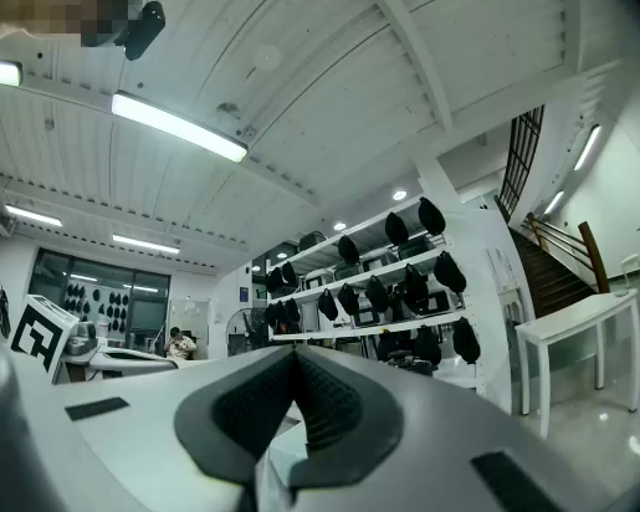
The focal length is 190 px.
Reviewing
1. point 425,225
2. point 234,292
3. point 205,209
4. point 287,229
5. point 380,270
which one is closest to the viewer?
point 425,225

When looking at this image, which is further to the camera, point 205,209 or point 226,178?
point 205,209

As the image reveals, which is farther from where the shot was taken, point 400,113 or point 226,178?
point 226,178

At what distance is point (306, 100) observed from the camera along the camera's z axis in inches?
54.92

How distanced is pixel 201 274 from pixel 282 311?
12.244 ft

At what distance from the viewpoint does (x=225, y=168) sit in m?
1.926

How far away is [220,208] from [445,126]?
306.6 cm

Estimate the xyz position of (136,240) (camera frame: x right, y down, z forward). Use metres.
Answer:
(-3.071, -0.271, 2.303)

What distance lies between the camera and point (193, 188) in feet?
6.795

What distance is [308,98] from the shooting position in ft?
4.550

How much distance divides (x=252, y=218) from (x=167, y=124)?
6.683 feet

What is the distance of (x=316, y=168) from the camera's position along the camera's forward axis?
2213 mm

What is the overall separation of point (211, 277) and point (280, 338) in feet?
11.980

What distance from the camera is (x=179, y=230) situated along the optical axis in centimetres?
278.4

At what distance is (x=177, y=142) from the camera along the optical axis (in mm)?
1430

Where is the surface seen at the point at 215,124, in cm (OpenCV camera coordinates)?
(-95.3, -125.3, 139.8)

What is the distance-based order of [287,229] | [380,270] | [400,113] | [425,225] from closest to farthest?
[425,225] < [380,270] < [400,113] < [287,229]

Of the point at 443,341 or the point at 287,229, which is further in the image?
the point at 287,229

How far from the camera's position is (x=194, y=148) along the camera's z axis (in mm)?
1565

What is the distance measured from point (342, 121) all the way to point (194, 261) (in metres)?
4.649

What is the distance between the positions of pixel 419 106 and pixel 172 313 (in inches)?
217.21

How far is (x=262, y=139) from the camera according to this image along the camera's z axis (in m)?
1.700

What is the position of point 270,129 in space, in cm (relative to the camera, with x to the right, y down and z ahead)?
(-46.5, -125.5, 161.5)
